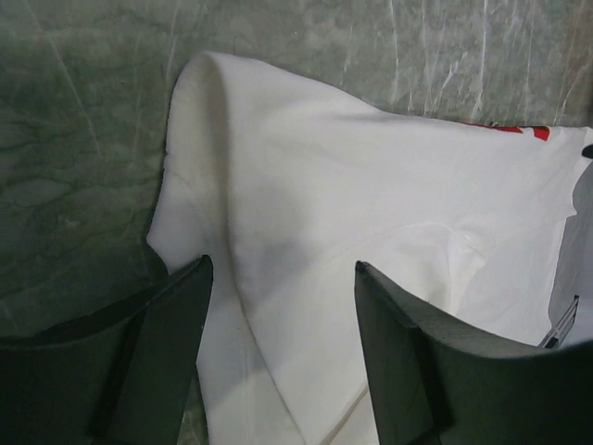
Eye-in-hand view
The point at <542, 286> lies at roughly 575 mm from the camera.
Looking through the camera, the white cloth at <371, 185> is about 213 mm away.
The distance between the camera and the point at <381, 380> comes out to 102 mm.
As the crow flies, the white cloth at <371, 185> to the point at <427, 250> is 86 mm.
